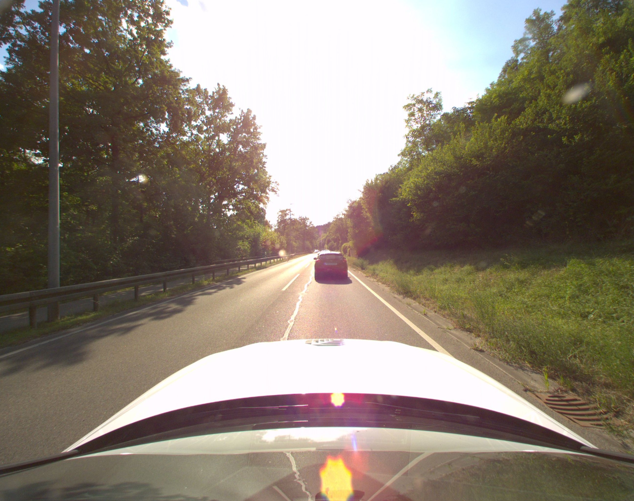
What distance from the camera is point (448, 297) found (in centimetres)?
658

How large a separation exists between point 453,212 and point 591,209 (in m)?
4.32

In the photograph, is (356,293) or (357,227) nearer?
(356,293)

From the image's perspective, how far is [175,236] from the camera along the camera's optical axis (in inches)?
581

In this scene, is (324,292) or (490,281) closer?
(490,281)

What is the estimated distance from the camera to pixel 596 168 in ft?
21.9

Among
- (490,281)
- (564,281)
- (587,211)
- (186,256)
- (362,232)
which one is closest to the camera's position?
(564,281)

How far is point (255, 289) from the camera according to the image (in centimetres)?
931

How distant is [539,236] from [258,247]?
28.0 m

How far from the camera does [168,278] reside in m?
8.92

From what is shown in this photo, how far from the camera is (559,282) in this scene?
5151 millimetres

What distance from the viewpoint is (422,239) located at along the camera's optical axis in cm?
1675

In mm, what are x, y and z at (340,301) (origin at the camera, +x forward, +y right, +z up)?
(6881, 560, -1517)

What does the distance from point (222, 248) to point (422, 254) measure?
1739cm

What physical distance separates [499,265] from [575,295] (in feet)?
10.5

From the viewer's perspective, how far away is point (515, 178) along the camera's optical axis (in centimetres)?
866

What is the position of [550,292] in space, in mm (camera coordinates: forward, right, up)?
(5025, 4856, -914)

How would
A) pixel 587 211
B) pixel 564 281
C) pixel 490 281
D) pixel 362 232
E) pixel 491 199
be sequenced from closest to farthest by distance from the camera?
pixel 564 281 < pixel 490 281 < pixel 587 211 < pixel 491 199 < pixel 362 232

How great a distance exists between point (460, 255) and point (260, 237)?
27.0m

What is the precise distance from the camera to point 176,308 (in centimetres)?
646

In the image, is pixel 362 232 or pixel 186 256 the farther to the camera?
pixel 362 232

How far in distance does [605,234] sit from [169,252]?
19474 mm

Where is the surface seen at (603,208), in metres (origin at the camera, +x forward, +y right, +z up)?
(8.60, 10.22, 1.46)
